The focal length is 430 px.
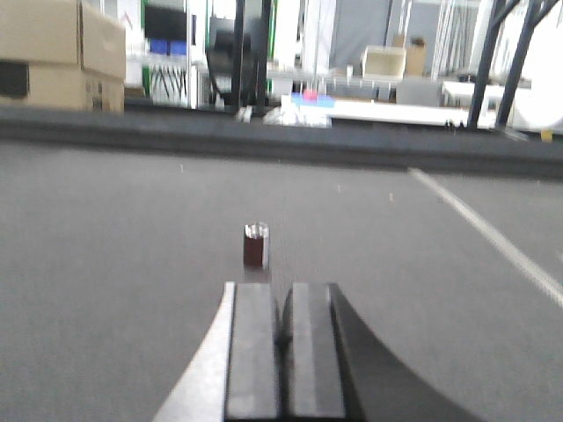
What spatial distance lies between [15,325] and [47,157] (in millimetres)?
538

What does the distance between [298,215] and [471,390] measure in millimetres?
350

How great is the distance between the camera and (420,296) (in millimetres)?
444

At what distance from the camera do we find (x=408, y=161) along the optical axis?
99.5cm

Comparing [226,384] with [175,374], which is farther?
[175,374]

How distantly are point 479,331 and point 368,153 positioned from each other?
0.65m

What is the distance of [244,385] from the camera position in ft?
0.27

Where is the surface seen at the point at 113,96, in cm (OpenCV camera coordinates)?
(-40.1, -24.4, 104.3)

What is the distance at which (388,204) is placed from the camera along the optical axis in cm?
71.3

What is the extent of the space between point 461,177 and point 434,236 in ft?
1.20

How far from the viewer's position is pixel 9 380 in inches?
11.59

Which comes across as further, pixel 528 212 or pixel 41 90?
pixel 41 90

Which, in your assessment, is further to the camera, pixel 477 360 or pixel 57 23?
pixel 57 23

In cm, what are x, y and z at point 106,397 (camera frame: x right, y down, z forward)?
(-11.4, 13.0, 28.7)

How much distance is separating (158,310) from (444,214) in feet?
1.57

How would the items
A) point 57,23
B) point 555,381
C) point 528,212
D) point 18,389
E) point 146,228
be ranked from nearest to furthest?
1. point 18,389
2. point 555,381
3. point 146,228
4. point 528,212
5. point 57,23

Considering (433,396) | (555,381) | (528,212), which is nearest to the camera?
(433,396)

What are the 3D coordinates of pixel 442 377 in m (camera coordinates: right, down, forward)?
(0.122, 0.136, 0.334)

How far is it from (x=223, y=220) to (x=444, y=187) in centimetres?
46.2

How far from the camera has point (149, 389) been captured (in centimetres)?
29.7

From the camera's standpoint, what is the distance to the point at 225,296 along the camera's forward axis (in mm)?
109

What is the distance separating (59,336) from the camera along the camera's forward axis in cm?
34.2

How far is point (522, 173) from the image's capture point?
968 mm
